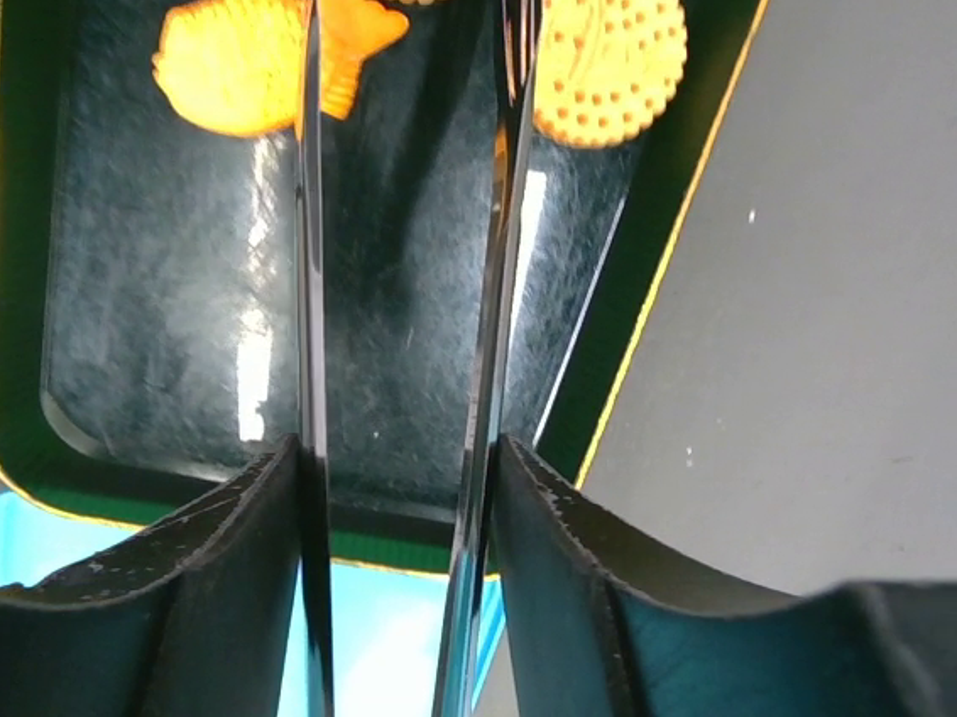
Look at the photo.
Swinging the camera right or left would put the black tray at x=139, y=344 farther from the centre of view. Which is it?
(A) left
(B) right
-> (B)
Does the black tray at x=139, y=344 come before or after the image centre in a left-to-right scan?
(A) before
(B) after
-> (A)
